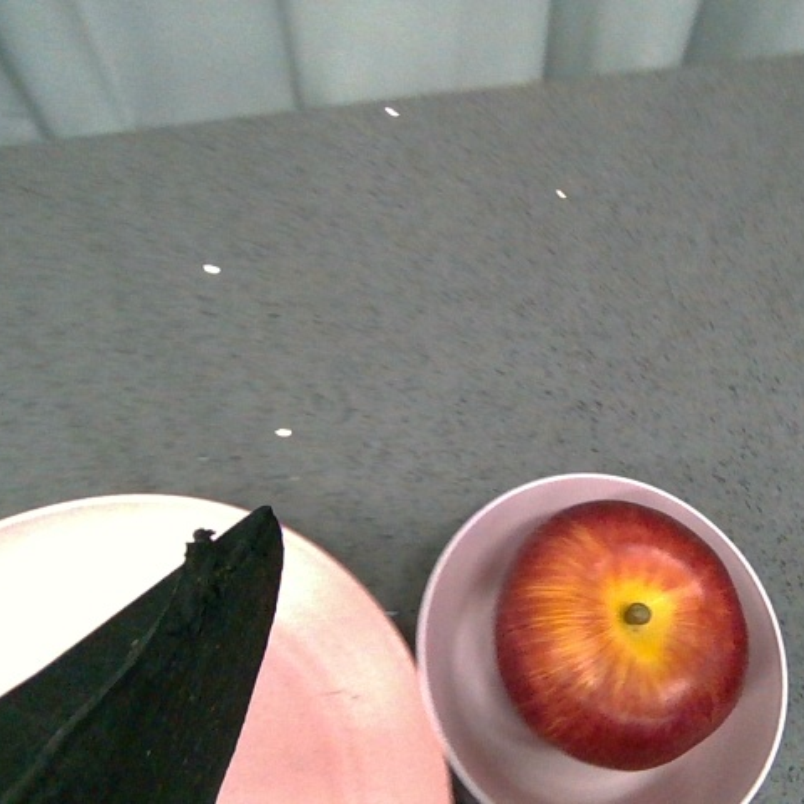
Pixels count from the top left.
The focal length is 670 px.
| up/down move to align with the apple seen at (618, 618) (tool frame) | down 8 cm |
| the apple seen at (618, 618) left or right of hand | right |
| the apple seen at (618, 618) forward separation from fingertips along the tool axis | 6 cm |
